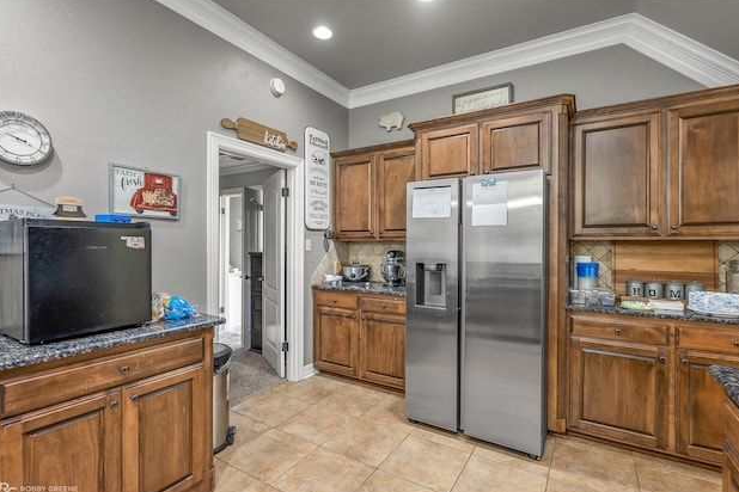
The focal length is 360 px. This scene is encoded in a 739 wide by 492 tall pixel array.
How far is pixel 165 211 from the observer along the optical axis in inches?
91.1

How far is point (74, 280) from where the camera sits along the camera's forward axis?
150 cm

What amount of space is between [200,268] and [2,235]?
3.46 feet

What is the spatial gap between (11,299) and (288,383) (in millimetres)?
2305

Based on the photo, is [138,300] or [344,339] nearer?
[138,300]

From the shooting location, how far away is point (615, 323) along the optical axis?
2.26 meters

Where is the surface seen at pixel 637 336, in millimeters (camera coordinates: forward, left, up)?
(2199, -1667, -560)

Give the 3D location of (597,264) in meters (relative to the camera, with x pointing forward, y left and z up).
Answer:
(2.63, -1.68, -0.14)

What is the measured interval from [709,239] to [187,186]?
11.3 feet

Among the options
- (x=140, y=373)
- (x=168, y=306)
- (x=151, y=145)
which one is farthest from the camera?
(x=151, y=145)

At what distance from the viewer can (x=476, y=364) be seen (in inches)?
94.5

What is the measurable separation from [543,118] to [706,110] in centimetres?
93

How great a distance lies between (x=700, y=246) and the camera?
8.07 feet

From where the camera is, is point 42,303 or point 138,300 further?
point 138,300

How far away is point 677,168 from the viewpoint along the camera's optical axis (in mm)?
2281

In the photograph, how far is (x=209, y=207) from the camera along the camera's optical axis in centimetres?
258

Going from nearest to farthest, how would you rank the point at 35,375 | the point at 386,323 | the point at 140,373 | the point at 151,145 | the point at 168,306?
the point at 35,375, the point at 140,373, the point at 168,306, the point at 151,145, the point at 386,323

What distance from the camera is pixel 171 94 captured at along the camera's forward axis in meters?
2.38

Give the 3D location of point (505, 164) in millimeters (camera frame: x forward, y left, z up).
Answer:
(2566, -975, 588)

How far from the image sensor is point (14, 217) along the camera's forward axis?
5.63 ft

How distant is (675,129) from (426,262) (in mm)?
1798

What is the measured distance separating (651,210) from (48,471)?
3378 mm

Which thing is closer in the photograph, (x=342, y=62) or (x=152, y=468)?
(x=152, y=468)
